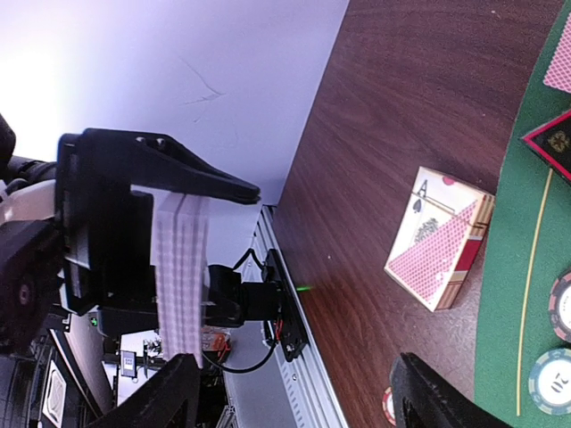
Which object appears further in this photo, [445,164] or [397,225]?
[397,225]

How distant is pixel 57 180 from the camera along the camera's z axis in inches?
4.71

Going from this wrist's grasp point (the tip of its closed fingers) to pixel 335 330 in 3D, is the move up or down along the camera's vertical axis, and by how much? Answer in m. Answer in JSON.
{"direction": "down", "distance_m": 0.086}

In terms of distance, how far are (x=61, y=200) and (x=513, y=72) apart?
0.948ft

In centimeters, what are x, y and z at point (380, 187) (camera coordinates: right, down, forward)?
(9.1, -2.4, 29.4)

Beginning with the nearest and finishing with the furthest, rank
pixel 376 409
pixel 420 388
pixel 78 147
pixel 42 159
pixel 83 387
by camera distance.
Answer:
pixel 420 388, pixel 78 147, pixel 376 409, pixel 42 159, pixel 83 387

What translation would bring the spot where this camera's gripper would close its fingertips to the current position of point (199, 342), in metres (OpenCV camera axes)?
(-0.036, -0.006, 0.011)

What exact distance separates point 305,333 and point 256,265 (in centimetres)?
25.4

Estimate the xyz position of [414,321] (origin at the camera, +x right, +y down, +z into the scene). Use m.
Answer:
(0.105, 0.092, 0.229)

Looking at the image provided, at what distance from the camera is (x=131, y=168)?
0.12m

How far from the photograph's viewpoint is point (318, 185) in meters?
0.42

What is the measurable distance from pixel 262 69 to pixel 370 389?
1.550ft

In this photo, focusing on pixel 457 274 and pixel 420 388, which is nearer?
pixel 420 388

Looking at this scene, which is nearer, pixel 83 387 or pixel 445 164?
pixel 445 164

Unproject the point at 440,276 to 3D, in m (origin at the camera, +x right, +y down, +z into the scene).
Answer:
(0.105, 0.045, 0.190)

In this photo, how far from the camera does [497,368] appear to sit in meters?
0.15

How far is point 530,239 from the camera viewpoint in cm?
14.4

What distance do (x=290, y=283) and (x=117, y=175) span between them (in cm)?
37.9

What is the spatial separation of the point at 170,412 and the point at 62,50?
1.796 ft

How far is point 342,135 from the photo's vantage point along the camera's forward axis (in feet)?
1.23

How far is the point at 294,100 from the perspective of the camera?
0.50 meters

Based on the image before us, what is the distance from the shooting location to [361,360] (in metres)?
0.28

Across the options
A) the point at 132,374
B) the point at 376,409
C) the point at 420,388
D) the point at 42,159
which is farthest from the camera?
the point at 132,374

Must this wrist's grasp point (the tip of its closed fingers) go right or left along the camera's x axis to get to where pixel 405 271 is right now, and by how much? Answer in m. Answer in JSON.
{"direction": "right", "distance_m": 0.089}

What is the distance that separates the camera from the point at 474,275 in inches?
7.21

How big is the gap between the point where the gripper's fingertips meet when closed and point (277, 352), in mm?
427

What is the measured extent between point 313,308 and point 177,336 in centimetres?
31.3
